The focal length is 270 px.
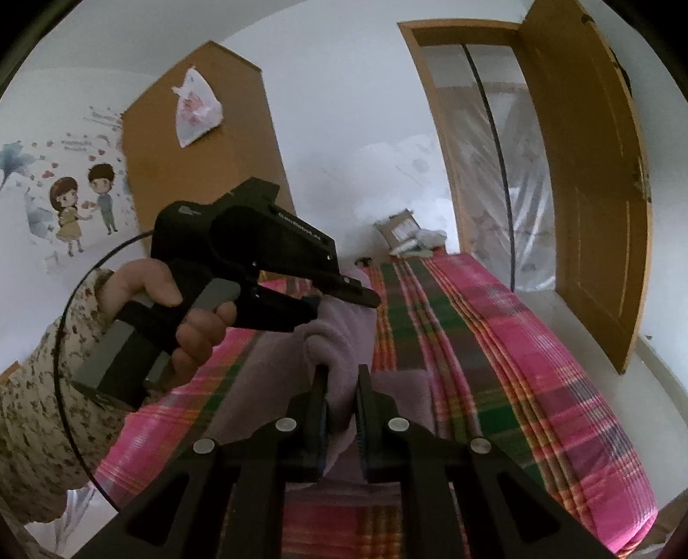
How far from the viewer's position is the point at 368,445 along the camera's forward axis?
69 mm

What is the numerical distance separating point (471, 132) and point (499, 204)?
0.54 m

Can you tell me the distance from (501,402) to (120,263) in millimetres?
1770

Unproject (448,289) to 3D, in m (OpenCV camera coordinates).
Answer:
(0.212, 0.017, 0.515)

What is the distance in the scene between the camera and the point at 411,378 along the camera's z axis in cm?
28.7

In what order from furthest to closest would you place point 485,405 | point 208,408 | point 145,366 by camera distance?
point 208,408
point 485,405
point 145,366

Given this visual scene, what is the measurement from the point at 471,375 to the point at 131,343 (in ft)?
1.05

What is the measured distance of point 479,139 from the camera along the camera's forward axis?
149.3 cm

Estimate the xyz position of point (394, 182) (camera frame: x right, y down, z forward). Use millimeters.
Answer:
(296, -579, 1485)

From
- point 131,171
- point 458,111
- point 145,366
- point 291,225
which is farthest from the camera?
point 458,111

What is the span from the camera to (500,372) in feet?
0.84

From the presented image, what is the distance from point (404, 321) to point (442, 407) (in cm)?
20.6

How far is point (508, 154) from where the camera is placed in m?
1.48

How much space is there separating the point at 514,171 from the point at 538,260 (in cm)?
70.0

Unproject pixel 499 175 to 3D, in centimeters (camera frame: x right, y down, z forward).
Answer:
(109.2, -75.7, 154.8)

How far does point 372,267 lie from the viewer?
0.77m

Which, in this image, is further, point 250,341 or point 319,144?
point 319,144

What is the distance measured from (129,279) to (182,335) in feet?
0.17

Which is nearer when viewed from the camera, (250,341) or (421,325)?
(421,325)

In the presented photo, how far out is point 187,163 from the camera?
1.08m

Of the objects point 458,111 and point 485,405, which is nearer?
point 485,405

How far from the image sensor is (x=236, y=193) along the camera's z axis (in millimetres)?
188

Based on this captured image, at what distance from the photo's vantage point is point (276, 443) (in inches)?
2.63
